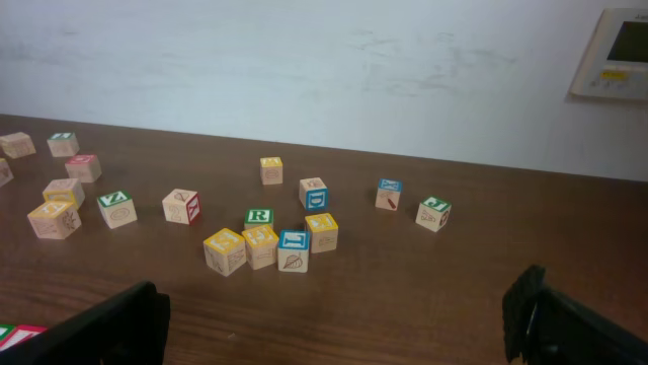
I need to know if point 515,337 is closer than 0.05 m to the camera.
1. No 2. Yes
1
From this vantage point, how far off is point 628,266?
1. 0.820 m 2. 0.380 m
2
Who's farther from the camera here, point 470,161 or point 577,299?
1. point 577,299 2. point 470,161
2
